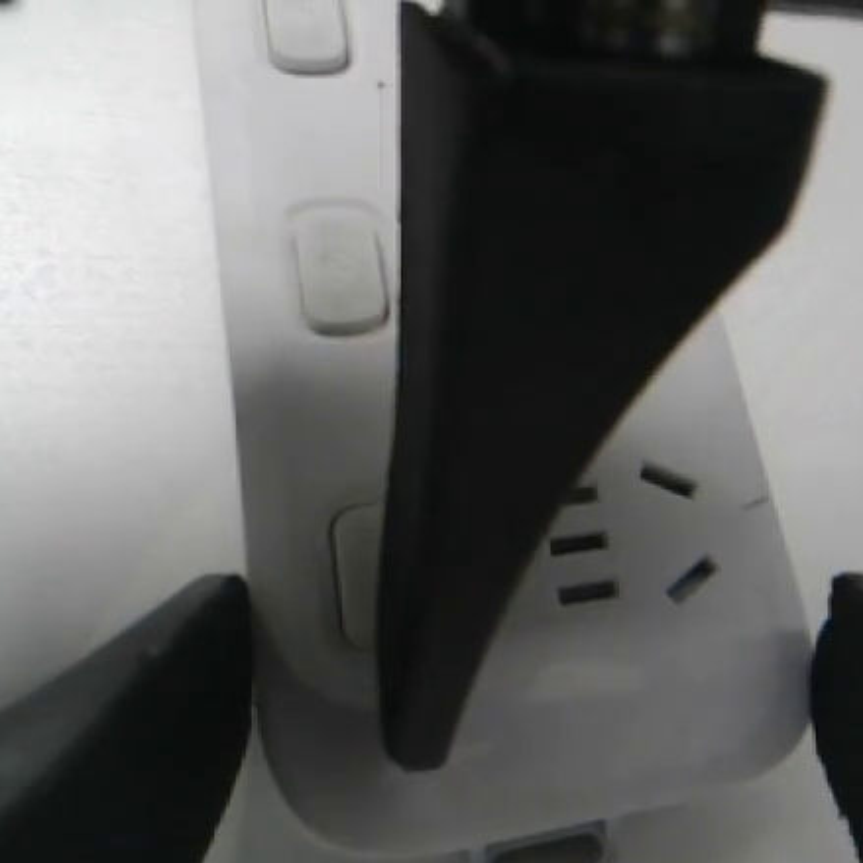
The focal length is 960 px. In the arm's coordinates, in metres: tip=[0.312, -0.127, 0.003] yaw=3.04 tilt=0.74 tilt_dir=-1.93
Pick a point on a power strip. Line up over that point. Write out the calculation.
Power strip: at (692, 671)
Spot straight below the gripper: (544, 686)
Offset right in the picture ≈ 0.016 m
Offset up in the picture ≈ 0.002 m
Picture right, in the arm's axes = (cos(yaw), sin(yaw)) = (cos(3.04), sin(3.04)) = (-0.995, 0.101)
Picture up, in the arm's axes = (-sin(yaw), cos(yaw)) = (-0.101, -0.995)
Move = offset right × picture right + offset up × picture up = 0.016 × (-0.995, 0.101) + 0.002 × (-0.101, -0.995) = (-0.016, 0.000) m
Goal = tip + move = (0.312, -0.127) + (-0.016, 0.000) = (0.296, -0.127) m
Distance to move = √((-0.016)² + 0.000²) = 0.016 m
Lined up already (within 0.02 m)? 0.016 < 0.02, so yes
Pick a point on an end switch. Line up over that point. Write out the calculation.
End switch: at (352, 578)
Spot straight below the gripper: (544, 686)
Offset right in the picture ≈ -0.024 m
Offset up in the picture ≈ 0.012 m
Picture right, in the arm's axes = (cos(yaw), sin(yaw)) = (cos(3.04), sin(3.04)) = (-0.995, 0.101)
Picture up, in the arm's axes = (-sin(yaw), cos(yaw)) = (-0.101, -0.995)
Move = offset right × picture right + offset up × picture up = -0.024 × (-0.995, 0.101) + 0.012 × (-0.101, -0.995) = (0.023, -0.014) m
Goal = tip + move = (0.312, -0.127) + (0.023, -0.014) = (0.335, -0.141) m
Distance to move = √(0.023² + (-0.014)²) = 0.027 m
Lined up already (within 0.02 m)? 0.027 ≥ 0.02, so no
